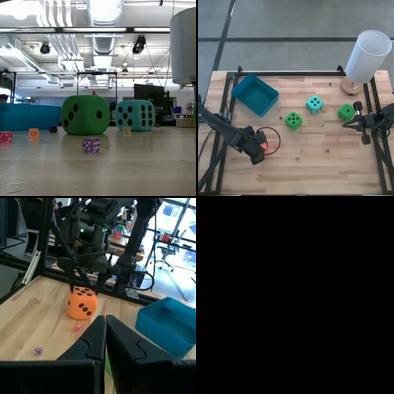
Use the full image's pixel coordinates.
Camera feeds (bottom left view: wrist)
Estimate the distance between the camera and the spot at column 179, row 211. (in cm) Return JSON. -> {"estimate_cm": 419.5}
How distant is the die at column 81, row 304 from the spot at column 76, row 229, in cm? Return JSON. -> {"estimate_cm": 21.0}
What's the z-distance of the die at column 81, row 304 from the camera, in cm? Return JSON. -> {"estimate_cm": 52.7}
